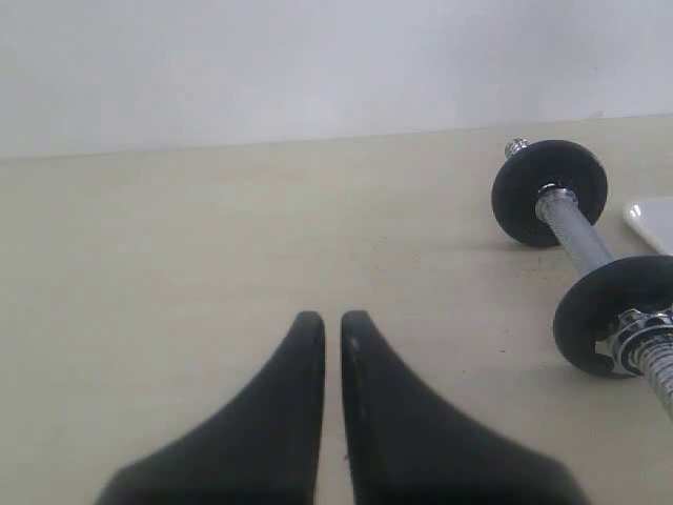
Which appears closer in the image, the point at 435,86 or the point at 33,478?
the point at 33,478

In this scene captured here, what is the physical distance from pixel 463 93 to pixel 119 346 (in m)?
0.492

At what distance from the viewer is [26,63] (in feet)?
2.060

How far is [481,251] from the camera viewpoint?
0.457m

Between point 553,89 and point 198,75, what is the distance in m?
0.442

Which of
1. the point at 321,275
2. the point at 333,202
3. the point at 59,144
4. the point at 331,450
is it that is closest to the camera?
the point at 331,450

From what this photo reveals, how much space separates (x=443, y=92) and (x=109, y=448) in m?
0.531

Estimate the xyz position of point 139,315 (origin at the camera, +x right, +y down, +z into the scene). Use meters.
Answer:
(-0.156, 0.069, 0.416)

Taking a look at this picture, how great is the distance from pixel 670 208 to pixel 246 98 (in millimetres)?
480

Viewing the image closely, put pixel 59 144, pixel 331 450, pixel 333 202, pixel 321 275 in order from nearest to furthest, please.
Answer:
pixel 331 450
pixel 321 275
pixel 333 202
pixel 59 144

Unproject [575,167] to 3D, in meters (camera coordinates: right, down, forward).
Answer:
(0.195, -0.050, 0.421)

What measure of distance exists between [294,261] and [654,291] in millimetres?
274

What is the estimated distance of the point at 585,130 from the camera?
656mm

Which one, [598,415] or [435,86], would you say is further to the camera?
[435,86]

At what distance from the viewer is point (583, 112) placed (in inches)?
26.36

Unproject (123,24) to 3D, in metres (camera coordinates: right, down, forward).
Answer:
(-0.244, -0.236, 0.604)

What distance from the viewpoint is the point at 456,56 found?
627 mm

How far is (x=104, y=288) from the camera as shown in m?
0.448

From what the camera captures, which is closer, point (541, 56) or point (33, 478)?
point (33, 478)

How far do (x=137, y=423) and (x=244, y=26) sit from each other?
45.4 cm

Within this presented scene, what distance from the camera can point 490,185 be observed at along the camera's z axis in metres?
0.557

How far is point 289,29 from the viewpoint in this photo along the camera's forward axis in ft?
1.999

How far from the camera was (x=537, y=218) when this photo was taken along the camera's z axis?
1.439ft
